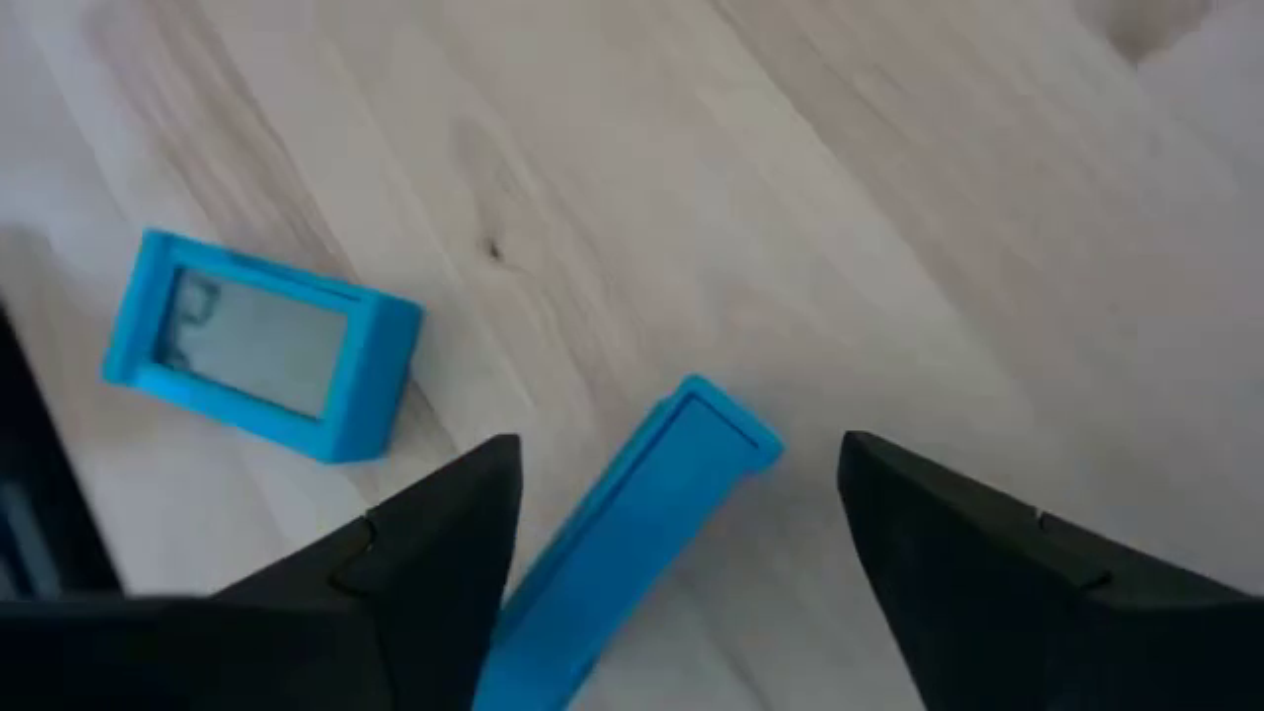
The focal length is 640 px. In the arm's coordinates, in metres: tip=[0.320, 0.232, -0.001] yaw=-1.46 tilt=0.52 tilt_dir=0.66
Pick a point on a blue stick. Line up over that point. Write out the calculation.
Blue stick: pixel (632, 524)
Where the gripper would land: (691, 463)
Offset right in the picture ≈ -0.004 m
Offset up in the picture ≈ -0.007 m
Picture right, in the arm's axes = (cos(yaw), sin(yaw)) = (cos(-1.46), sin(-1.46)) = (0.111, -0.994)
Picture up, in the arm's axes = (-sin(yaw), cos(yaw)) = (0.994, 0.111)
Move = offset right × picture right + offset up × picture up = -0.004 × (0.111, -0.994) + (-0.007) × (0.994, 0.111) = (-0.007, 0.003) m
Goal = tip + move = (0.320, 0.232) + (-0.007, 0.003) = (0.313, 0.235) m
Length of the move = √((-0.007)² + 0.003²) = 0.008 m
Already lined up (within 0.02 m)? 0.008 < 0.02, so yes
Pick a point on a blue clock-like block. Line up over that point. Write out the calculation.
Blue clock-like block: pixel (259, 356)
Where the gripper would land: (691, 463)
Offset right in the picture ≈ -0.092 m
Offset up in the picture ≈ 0.019 m
Picture right, in the arm's axes = (cos(yaw), sin(yaw)) = (cos(-1.46), sin(-1.46)) = (0.111, -0.994)
Picture up, in the arm's axes = (-sin(yaw), cos(yaw)) = (0.994, 0.111)
Move = offset right × picture right + offset up × picture up = -0.092 × (0.111, -0.994) + 0.019 × (0.994, 0.111) = (0.009, 0.094) m
Goal = tip + move = (0.320, 0.232) + (0.009, 0.094) = (0.329, 0.326) m
Length of the move = √(0.009² + 0.094²) = 0.094 m
Already lined up (within 0.02 m)? 0.094 ≥ 0.02, so no
